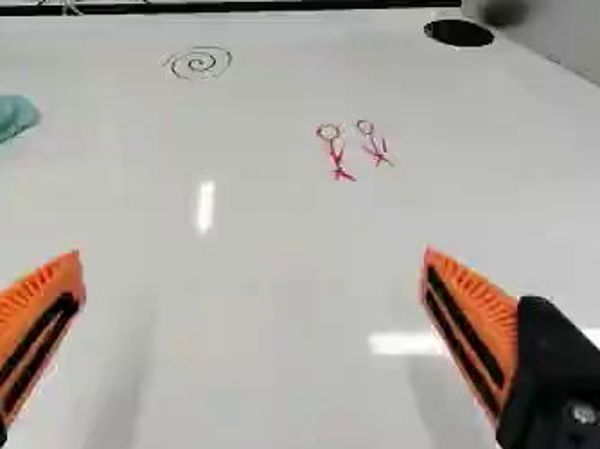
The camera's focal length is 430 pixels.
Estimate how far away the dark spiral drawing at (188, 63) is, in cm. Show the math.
Physical size ≈ 8.0 cm
Opposite edges: (164, 63), (230, 63)
Apparent size = 230 - 164 = 66 px
Distance = focal length * physical size / apparent size = 430 * 8.0 / 66 = 52.1 cm
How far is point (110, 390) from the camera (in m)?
0.213
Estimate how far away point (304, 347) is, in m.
0.231
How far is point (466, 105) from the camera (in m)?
0.441
